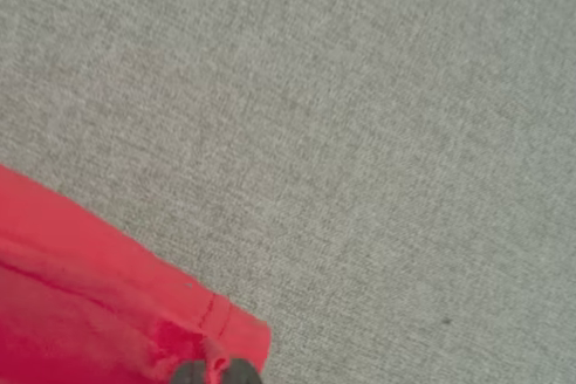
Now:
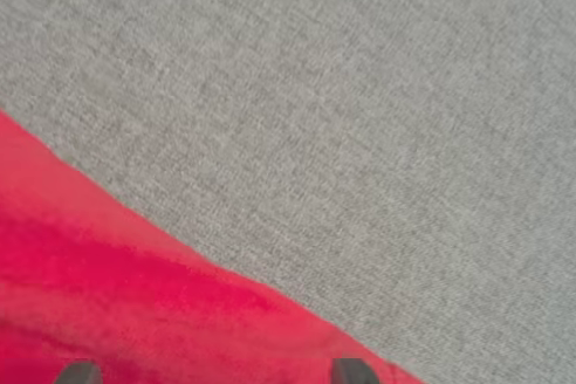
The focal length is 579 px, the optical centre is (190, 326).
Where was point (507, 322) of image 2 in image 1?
[328, 314]
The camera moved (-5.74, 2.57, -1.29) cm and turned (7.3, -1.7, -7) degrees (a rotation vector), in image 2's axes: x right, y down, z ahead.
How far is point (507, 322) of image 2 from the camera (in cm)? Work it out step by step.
Match in image 1: (328, 314)
Lens distortion: small
Without the rotation = (328, 314) rotated by (-7.3, 1.7, 7) degrees = (343, 406)
Shift in x = 343 - 507 = -164 px
Pixels from centre = 343 - 190 = 153 px
Depth = (focal length * move right - pixels from centre * move ahead) / shift = (579 * (-5.74) - 153 * (-1.29)) / (-164) = (-3323.46 - (-197.37)) / (-164) = -3126.09 / (-164) = 19.1 cm
